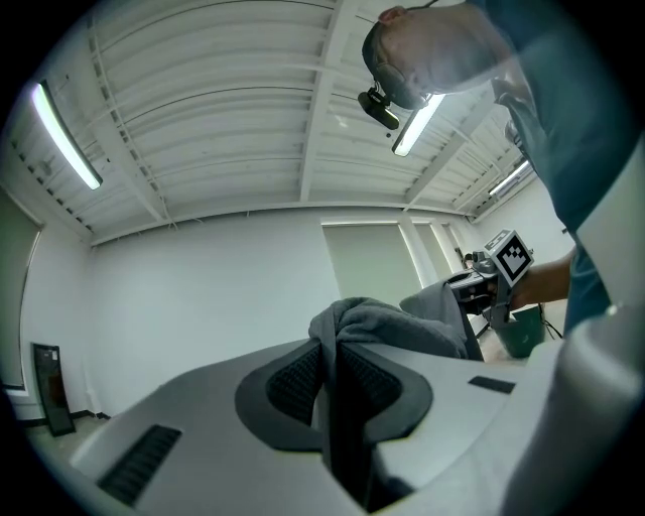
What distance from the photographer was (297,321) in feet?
4.943

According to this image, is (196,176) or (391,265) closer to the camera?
(196,176)

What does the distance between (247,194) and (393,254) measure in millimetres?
2331

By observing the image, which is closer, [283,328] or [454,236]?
[283,328]

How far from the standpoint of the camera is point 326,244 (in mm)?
1937

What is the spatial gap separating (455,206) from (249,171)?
170.49 inches

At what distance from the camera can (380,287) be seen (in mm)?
2057

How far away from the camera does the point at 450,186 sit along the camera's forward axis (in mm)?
2388

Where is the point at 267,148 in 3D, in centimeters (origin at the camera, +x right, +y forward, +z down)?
(-57.0, 130.0, -112.6)

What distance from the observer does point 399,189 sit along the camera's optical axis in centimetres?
232.5

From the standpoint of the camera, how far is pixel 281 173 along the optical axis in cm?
162.8

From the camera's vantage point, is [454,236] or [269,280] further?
[454,236]

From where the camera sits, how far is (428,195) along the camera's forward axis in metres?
2.548

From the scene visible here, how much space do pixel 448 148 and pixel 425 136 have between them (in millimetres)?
486

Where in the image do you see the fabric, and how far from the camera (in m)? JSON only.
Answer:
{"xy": [398, 326], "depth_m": 0.104}

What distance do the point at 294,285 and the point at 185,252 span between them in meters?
1.430

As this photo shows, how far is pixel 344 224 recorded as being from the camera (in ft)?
7.616

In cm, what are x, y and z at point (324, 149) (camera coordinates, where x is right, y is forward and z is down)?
(0.6, 145.5, -119.8)
